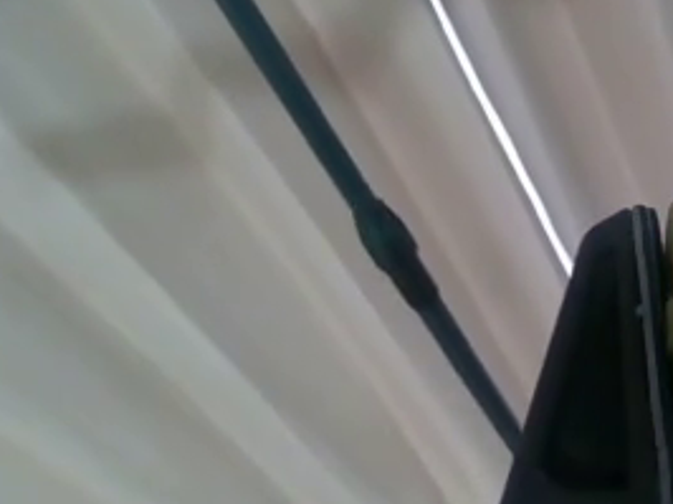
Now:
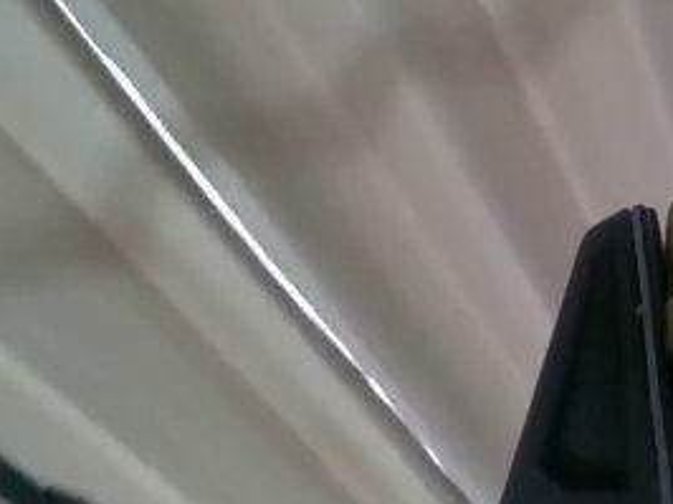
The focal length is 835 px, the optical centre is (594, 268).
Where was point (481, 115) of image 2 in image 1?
out of view
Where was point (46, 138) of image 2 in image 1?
out of view
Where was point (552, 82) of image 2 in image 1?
out of view
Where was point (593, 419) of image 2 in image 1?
on the gripper
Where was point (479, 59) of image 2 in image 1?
out of view
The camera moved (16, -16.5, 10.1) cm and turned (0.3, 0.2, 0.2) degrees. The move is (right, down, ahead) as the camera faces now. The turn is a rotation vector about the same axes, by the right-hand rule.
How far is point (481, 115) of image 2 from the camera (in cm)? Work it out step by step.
In image 1: out of view, so can't triangulate
Depth: about 71.3 cm
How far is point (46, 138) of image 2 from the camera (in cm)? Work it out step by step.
In image 1: out of view, so can't triangulate
Depth: about 62.5 cm
